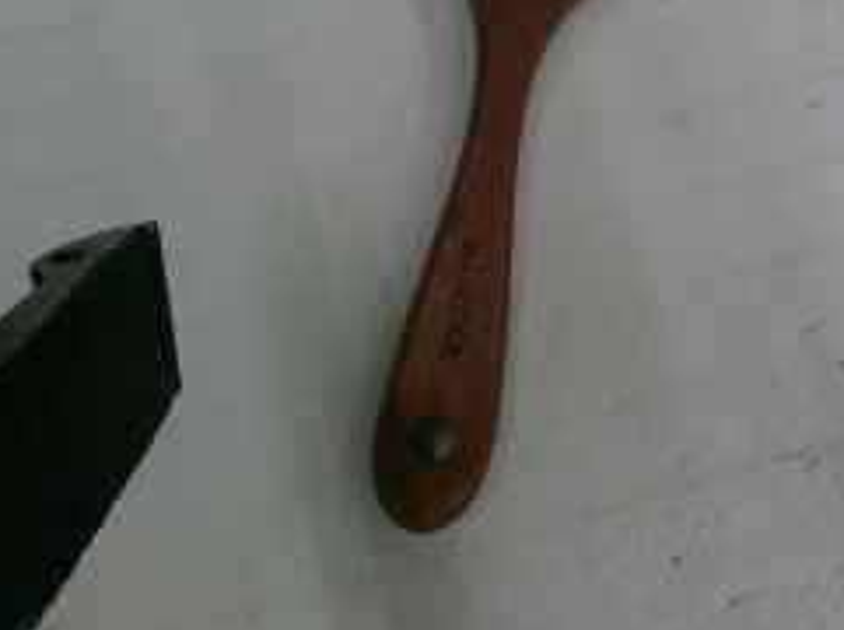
length of the spoon handle at pixel (439, 404) ... 10 centimetres.
object width the spoon handle at pixel (439, 404) ... 2 centimetres.
